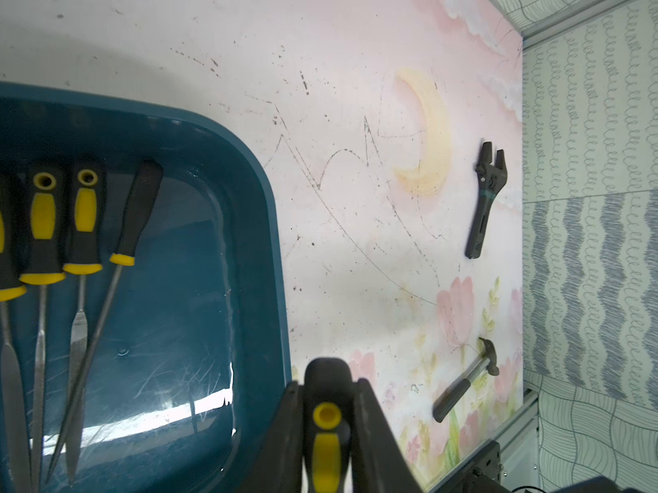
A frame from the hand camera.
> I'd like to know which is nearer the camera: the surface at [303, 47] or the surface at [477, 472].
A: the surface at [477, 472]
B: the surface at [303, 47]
B
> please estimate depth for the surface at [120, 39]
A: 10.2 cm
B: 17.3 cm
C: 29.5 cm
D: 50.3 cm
B
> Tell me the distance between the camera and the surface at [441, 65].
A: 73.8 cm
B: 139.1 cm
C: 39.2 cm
C
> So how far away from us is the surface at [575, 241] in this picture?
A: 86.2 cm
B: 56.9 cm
B
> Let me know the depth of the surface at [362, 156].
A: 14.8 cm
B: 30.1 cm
B
